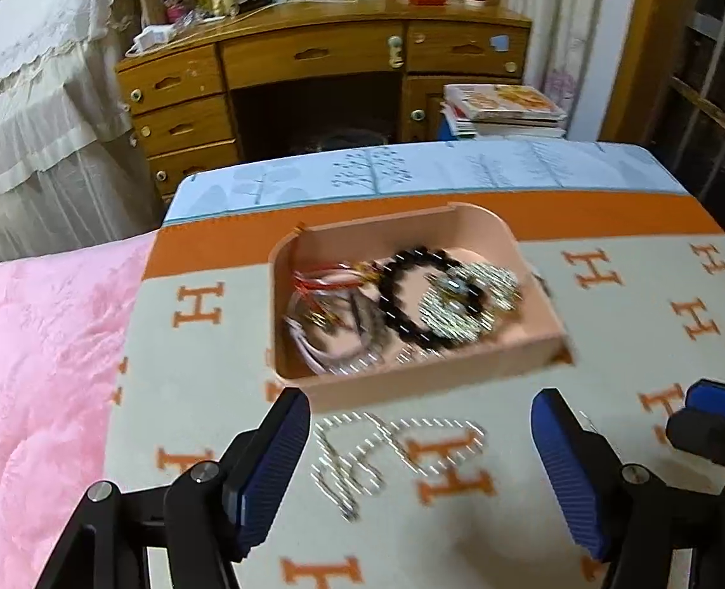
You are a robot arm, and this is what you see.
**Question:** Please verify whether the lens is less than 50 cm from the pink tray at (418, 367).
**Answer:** yes

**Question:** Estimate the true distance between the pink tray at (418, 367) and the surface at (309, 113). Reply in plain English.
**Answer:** The distance is about 128.8 cm.

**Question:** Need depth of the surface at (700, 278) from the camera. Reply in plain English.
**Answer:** It's 28.5 cm away.

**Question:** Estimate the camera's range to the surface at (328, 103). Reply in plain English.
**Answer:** Roughly 124.9 cm.

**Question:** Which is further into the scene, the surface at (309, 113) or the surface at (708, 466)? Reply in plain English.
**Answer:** The surface at (309, 113) lies farther out.

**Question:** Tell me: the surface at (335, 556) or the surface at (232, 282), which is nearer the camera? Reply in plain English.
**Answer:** Closer: the surface at (335, 556)

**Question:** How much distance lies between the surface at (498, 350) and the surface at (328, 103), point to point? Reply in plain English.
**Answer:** approx 126.5 cm

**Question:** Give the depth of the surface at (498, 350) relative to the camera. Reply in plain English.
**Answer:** Somewhere near 21.7 cm.

